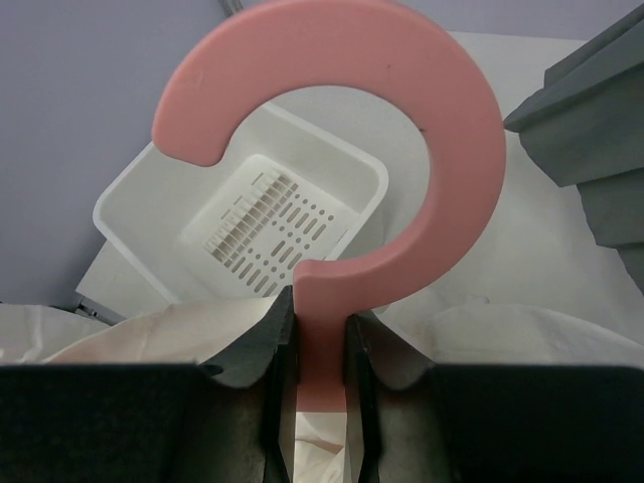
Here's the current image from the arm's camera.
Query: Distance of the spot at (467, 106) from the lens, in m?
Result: About 0.077 meters.
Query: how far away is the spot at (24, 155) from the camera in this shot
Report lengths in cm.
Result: About 60.7 centimeters.
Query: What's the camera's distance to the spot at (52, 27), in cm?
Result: About 59.2 centimeters.
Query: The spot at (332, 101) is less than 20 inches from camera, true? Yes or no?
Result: No.
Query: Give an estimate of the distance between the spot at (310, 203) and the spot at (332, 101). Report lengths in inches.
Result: About 9.2 inches.
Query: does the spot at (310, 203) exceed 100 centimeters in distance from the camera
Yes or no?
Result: No.
